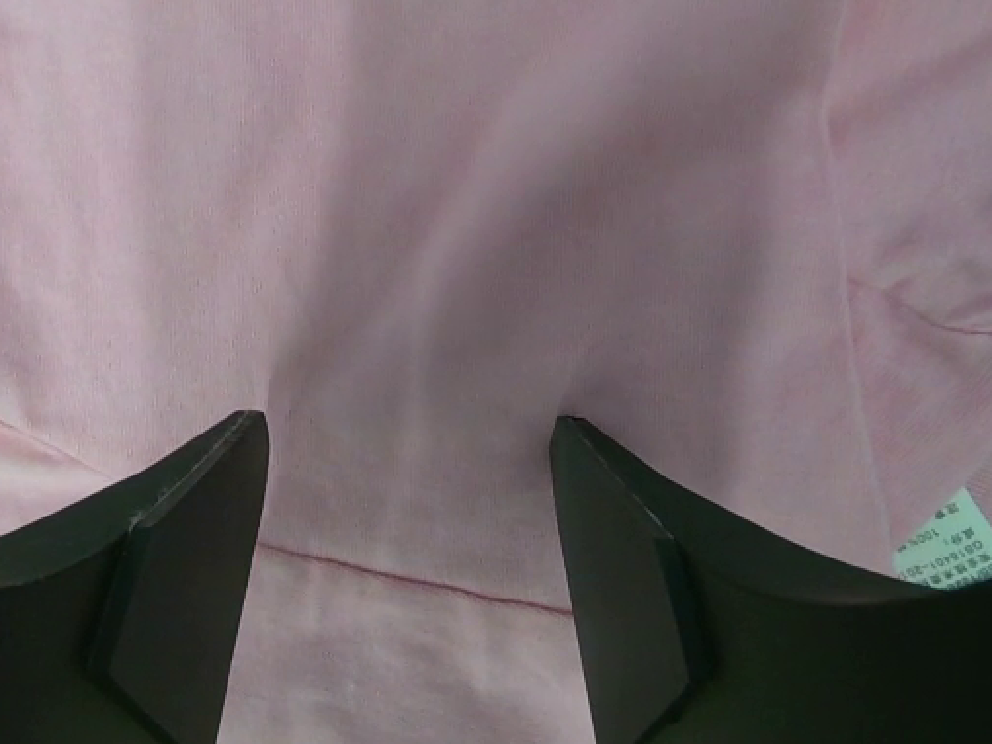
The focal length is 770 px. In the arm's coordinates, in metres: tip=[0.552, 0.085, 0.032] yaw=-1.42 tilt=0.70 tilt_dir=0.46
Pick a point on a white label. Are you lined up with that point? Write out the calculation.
White label: pixel (955, 549)
Where the gripper would land, going straight down: (419, 413)
Error right in the picture ~ 0.102 m
Error up in the picture ~ -0.017 m
Picture right, in the arm's axes = (cos(yaw), sin(yaw)) = (cos(-1.42), sin(-1.42)) = (0.150, -0.989)
Picture up, in the arm's axes = (-sin(yaw), cos(yaw)) = (0.989, 0.150)
Move = error right * picture right + error up * picture up = 0.102 * (0.150, -0.989) + (-0.017) * (0.989, 0.150) = (-0.002, -0.103) m
New position = tip + move = (0.552, 0.085) + (-0.002, -0.103) = (0.550, -0.018) m
Length of the move = sqrt((-0.002)**2 + (-0.103)**2) = 0.103 m
Lined up (within 0.02 m)? 0.103 >= 0.02, so no
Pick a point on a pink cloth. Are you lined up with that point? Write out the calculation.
Pink cloth: pixel (413, 165)
Where the gripper would land, going straight down: (419, 413)
Error right in the picture ~ 0.000 m
Error up in the picture ~ 0.051 m
Picture right, in the arm's axes = (cos(yaw), sin(yaw)) = (cos(-1.42), sin(-1.42)) = (0.150, -0.989)
Picture up, in the arm's axes = (-sin(yaw), cos(yaw)) = (0.989, 0.150)
Move = error right * picture right + error up * picture up = 0.000 * (0.150, -0.989) + 0.051 * (0.989, 0.150) = (0.050, 0.008) m
New position = tip + move = (0.552, 0.085) + (0.050, 0.008) = (0.602, 0.093) m
Length of the move = sqrt(0.050**2 + 0.008**2) = 0.051 m
Lined up (within 0.02 m)? 0.051 >= 0.02, so no
